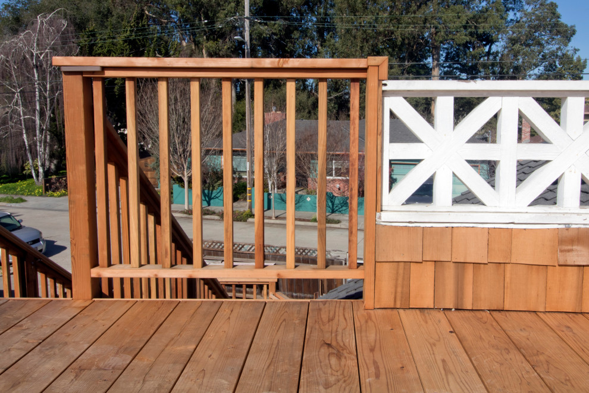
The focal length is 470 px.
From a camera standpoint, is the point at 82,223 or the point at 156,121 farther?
the point at 156,121

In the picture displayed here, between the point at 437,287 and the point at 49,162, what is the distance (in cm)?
2915

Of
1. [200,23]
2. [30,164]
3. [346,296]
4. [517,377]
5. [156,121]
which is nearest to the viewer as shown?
[517,377]

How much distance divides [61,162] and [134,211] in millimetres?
29840

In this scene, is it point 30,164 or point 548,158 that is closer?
point 548,158

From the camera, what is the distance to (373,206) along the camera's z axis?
2186 mm

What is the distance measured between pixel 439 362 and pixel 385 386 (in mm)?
277

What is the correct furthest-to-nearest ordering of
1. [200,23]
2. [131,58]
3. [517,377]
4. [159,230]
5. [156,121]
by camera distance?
[200,23] > [156,121] > [159,230] > [131,58] > [517,377]

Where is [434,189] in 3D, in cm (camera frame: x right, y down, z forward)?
(65, -3, 217)

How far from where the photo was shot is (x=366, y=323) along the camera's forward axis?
2.07 meters

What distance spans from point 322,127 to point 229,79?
1.72 ft

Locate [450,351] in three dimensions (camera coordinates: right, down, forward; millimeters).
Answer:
(592, 589, 1783)

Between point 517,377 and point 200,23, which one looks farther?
point 200,23

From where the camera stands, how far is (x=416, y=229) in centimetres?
219

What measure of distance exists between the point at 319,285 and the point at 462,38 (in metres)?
24.8

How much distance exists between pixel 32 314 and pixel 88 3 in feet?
121

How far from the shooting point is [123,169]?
2.72 meters

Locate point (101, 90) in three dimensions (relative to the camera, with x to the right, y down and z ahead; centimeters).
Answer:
(-93, -51, 227)

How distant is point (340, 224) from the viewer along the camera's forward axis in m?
19.5

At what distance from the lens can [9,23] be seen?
110 feet

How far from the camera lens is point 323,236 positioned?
2242mm

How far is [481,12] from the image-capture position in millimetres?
30172

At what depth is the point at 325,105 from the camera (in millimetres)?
2193
